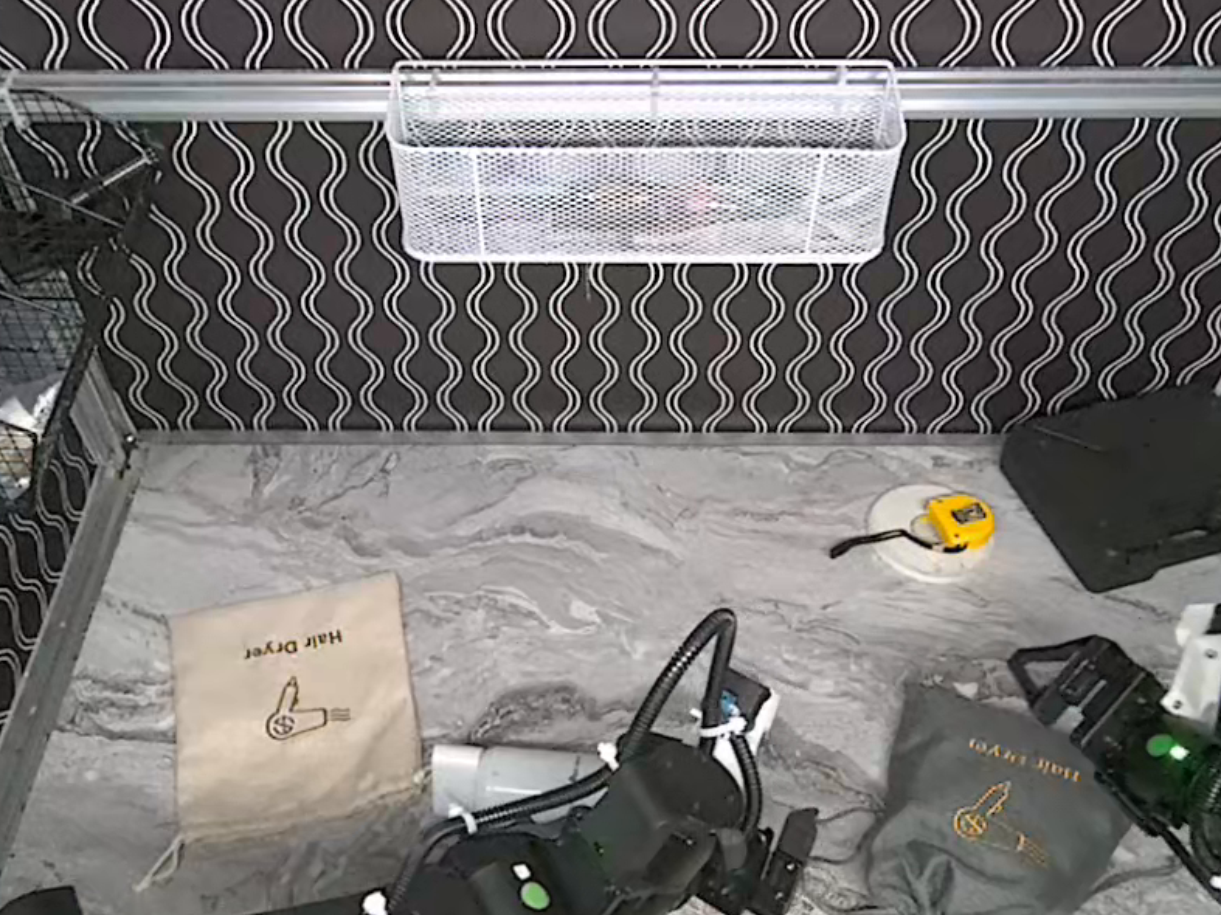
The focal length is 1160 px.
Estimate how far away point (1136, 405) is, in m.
1.211
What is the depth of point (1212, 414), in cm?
118.8
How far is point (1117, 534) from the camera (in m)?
1.081
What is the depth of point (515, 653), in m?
1.060
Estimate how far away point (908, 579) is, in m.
1.118
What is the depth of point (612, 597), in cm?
110.1
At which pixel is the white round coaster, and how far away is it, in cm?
(902, 507), 116.8 cm
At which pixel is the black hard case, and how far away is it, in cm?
(1110, 487), 113.2 cm
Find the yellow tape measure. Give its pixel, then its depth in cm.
(964, 521), 112.6 cm
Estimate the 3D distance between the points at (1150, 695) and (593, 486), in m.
0.613
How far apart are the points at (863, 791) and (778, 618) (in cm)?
19.0
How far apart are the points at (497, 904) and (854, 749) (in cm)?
50.4
